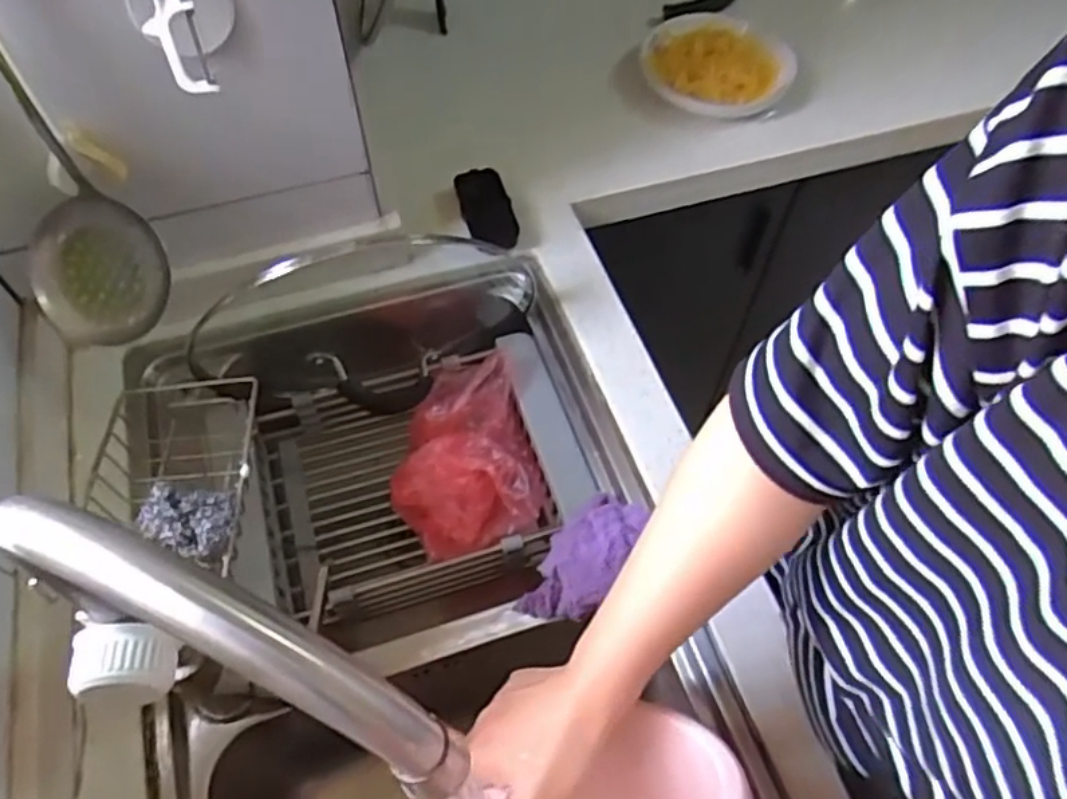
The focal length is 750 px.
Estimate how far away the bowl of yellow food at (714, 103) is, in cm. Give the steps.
Edges: (643, 43), (787, 91)
Real size ≈ 19.8 cm
Size in the image = √((787 - 643)² + (91 - 43)²) = 152 px
Depth = focal length · real size / size in the image = 750 · 19.8 / 152 = 97.7 cm
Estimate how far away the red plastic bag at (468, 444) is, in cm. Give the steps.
Edges: (439, 374), (495, 543)
Real size ≈ 17.5 cm
Size in the image = √((495 - 439)² + (543 - 374)²) = 178 px
Depth = focal length · real size / size in the image = 750 · 17.5 / 178 = 73.7 cm
